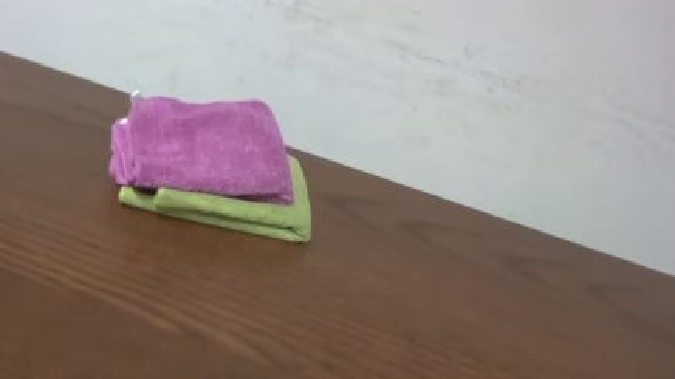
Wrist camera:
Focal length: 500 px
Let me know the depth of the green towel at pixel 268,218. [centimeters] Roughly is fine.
about 44 cm
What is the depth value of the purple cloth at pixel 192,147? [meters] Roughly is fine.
about 0.44 m
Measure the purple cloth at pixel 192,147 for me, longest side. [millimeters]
about 153 mm
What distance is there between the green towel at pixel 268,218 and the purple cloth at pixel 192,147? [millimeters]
about 91 mm
